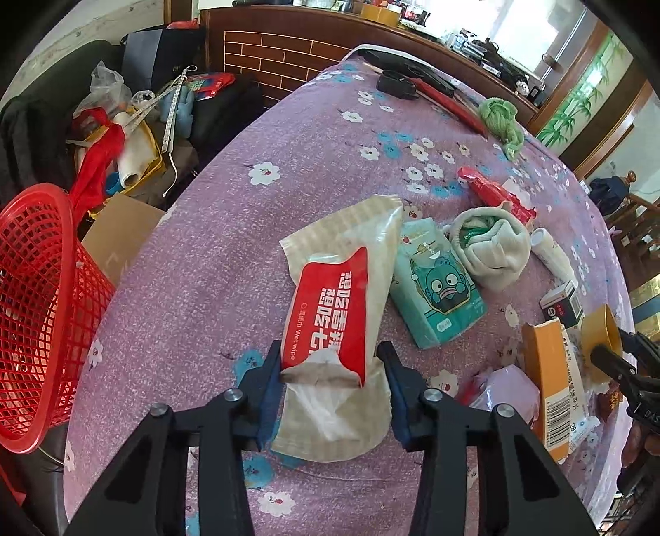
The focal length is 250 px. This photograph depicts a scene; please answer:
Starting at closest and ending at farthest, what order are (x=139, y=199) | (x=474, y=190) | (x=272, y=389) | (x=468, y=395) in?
(x=272, y=389) < (x=468, y=395) < (x=474, y=190) < (x=139, y=199)

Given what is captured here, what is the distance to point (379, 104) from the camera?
26.6cm

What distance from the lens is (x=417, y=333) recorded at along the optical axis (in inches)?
5.48

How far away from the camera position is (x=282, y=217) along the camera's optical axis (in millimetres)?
158

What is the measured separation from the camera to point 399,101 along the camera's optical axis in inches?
11.33

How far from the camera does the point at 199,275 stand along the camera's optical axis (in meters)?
0.132

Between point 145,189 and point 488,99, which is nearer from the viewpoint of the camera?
point 488,99

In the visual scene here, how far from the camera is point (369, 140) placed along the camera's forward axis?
0.718ft

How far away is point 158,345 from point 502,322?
239mm

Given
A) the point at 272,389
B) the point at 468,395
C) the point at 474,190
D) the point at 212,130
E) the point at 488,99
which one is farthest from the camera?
the point at 212,130

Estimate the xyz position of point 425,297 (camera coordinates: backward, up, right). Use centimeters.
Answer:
(-14.0, -0.8, 5.6)

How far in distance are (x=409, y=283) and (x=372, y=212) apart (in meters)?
0.047

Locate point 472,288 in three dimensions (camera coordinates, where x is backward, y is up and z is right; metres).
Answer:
(-0.146, -0.003, 0.093)

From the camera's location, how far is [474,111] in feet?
1.160

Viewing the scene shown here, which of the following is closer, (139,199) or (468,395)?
(468,395)

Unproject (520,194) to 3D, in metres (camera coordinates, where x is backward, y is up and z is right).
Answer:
(-0.198, 0.094, 0.202)

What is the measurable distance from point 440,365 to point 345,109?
0.267m

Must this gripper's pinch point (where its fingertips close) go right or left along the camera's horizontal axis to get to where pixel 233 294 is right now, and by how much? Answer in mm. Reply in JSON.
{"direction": "left", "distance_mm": 53}

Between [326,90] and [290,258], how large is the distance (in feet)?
0.818

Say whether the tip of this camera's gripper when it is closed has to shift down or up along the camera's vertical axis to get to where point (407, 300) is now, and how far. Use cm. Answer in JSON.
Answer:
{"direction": "up", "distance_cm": 2.5}

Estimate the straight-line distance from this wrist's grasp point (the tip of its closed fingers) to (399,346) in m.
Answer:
0.043

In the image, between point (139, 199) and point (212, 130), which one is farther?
point (212, 130)

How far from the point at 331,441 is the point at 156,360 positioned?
0.322ft

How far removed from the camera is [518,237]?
13.3 cm

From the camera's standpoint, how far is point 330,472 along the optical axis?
10.6 centimetres

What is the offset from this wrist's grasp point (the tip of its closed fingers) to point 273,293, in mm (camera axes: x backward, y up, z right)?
(-9, 29, -31)

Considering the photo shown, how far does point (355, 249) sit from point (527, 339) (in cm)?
12.6
